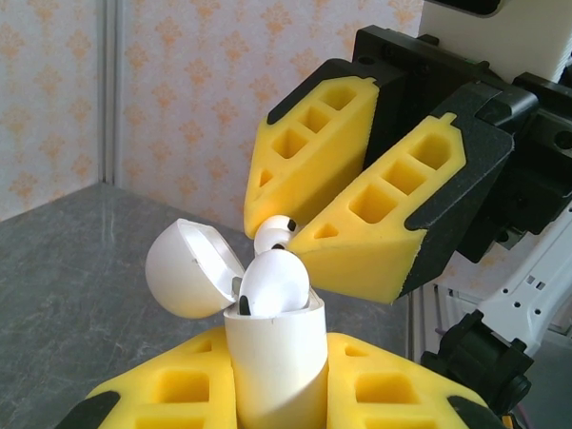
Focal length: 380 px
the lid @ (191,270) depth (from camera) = 70mm.
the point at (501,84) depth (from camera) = 117mm.
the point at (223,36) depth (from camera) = 696mm.
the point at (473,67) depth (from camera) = 128mm.
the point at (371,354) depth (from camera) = 77mm.
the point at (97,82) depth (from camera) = 775mm.
